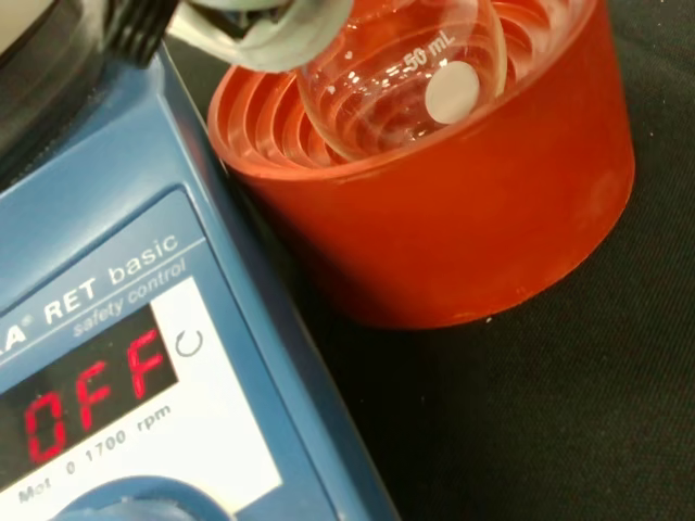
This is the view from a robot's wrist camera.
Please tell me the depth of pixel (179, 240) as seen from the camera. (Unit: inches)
4.6 inches.
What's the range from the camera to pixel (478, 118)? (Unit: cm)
11.7 centimetres.
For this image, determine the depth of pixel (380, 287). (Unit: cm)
14.6 centimetres.
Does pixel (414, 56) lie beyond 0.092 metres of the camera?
Yes.
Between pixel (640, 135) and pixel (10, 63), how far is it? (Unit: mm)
152 millimetres.
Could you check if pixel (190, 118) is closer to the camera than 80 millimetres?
No.
